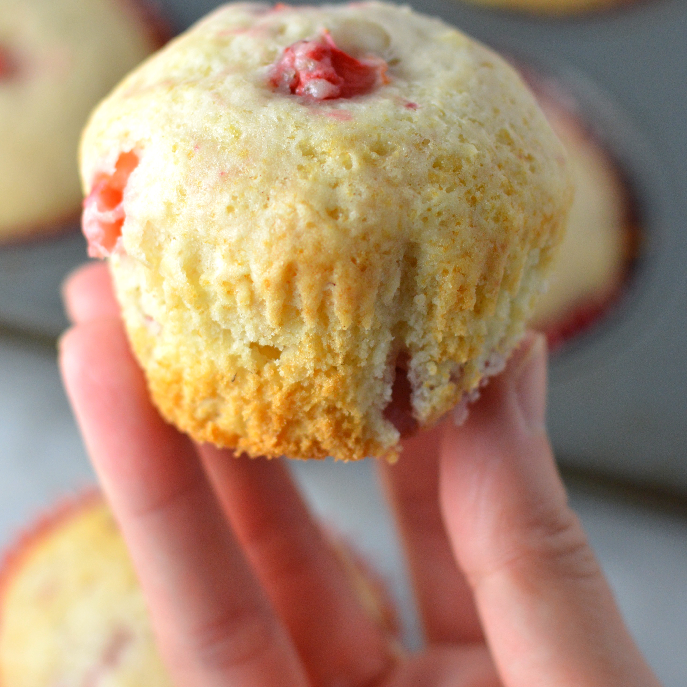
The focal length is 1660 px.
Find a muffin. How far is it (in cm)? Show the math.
Pixel: (320, 221)
Edges: (117, 285), (562, 150)
Size in the image = √((562 - 117)² + (285 - 150)²) = 465 px
True size ≈ 5.5 cm
Depth = focal length · true size / size in the image = 1660 · 5.5 / 465 = 19.6 cm
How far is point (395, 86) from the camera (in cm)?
20.1
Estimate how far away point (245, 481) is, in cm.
26.1
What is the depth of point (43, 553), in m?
0.293
